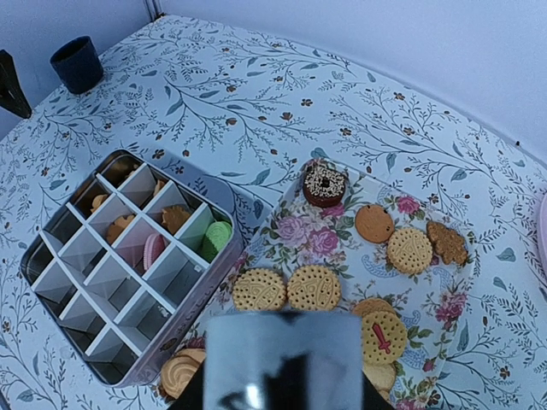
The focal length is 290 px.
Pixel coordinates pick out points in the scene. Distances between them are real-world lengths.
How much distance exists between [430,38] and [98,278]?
0.52 meters

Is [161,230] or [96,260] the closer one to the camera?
[161,230]

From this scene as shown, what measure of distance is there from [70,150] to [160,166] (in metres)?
0.18

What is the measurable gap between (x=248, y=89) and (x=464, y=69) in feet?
1.11

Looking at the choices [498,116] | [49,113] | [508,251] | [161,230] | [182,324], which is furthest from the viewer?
[49,113]

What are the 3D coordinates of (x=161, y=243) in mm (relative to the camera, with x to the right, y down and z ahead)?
(-102, 37, 251)

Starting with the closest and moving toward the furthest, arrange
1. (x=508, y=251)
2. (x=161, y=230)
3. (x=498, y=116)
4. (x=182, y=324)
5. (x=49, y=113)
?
(x=182, y=324)
(x=161, y=230)
(x=508, y=251)
(x=498, y=116)
(x=49, y=113)

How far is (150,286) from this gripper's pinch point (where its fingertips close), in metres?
0.16

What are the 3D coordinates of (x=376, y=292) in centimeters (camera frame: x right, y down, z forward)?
(9.5, 8.3, 25.2)

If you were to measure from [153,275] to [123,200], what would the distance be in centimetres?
8.6

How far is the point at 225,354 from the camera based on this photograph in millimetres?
62

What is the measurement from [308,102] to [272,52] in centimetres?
15.3

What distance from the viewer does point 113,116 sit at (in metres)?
0.40

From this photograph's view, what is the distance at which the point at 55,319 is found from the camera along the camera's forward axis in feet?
0.66

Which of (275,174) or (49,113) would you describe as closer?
(275,174)

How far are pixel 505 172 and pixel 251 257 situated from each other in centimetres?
36.1

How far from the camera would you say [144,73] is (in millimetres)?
460

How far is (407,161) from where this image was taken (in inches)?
13.04

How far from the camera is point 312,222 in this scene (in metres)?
0.29

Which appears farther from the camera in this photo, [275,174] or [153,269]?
[275,174]

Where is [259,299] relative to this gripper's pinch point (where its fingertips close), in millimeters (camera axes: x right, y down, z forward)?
(-14, 31, 151)

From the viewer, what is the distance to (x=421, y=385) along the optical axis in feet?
0.65

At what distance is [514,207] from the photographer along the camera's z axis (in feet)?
0.95

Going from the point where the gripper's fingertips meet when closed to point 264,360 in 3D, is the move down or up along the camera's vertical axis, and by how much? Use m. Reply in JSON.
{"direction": "up", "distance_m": 0.018}

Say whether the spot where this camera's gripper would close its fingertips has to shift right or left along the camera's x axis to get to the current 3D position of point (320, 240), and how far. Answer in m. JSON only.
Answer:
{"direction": "right", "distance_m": 0.044}

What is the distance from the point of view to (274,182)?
0.32 meters

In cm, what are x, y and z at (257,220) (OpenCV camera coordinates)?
(-1.7, 1.8, 29.9)
